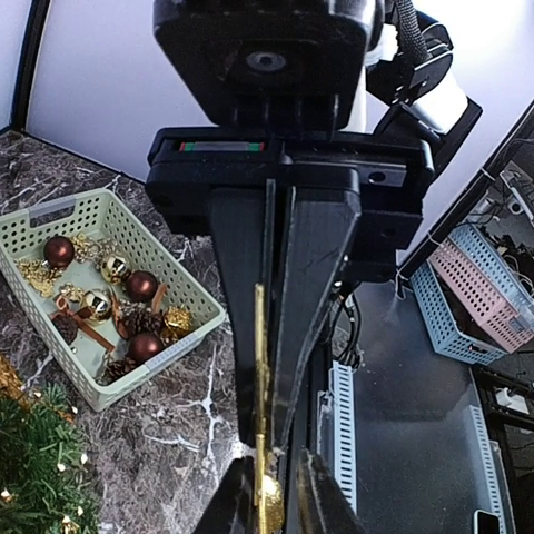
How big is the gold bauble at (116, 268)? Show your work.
Actual size ≈ 4.2 cm
Edge pixels: (116, 255), (116, 284)
Size in pixels = 284 - 255 = 29 px
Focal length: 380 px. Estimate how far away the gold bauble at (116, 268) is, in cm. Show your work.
Distance = focal length * actual size / size in pixels = 380 * 4.2 / 29 = 55.0 cm
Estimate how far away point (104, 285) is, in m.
0.538
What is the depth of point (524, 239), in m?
3.489
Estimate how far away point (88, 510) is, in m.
0.186
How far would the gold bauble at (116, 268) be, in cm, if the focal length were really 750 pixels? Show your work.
Distance = focal length * actual size / size in pixels = 750 * 4.2 / 29 = 108.6 cm
